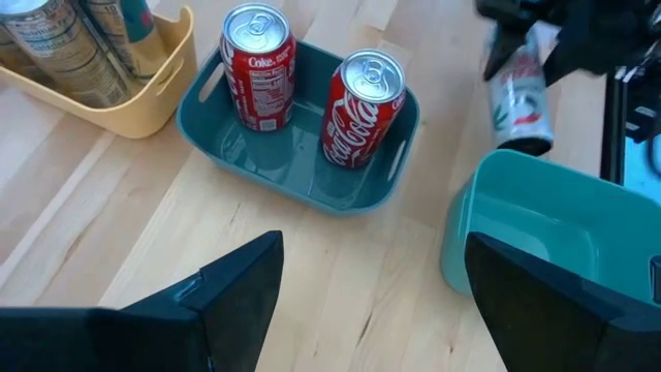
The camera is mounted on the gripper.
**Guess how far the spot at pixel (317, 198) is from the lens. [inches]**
I'd estimate 14.2 in.

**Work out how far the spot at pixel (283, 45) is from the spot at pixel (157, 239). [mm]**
Somewhere around 221 mm.

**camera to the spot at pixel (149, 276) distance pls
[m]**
Depth: 0.316 m.

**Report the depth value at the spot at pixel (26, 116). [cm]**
It's roughly 35.4 cm from the lens.

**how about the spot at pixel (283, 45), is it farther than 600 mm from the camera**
No

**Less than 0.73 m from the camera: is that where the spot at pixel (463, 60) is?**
Yes

